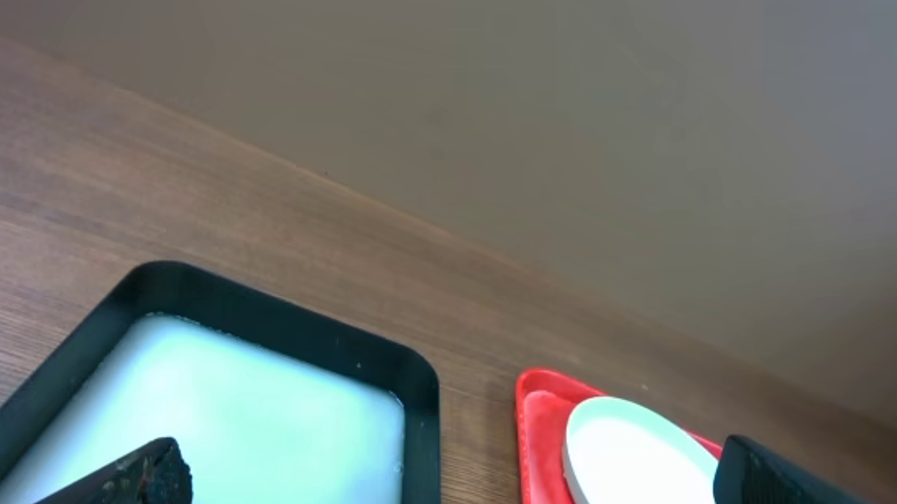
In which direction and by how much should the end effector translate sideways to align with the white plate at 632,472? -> right by 0.137 metres
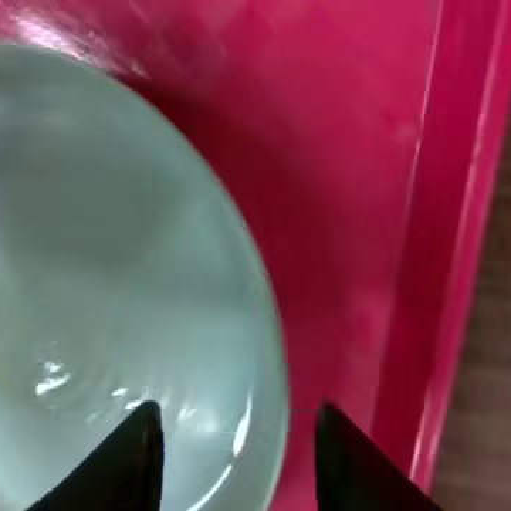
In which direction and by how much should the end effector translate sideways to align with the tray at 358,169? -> right by 0.030 metres
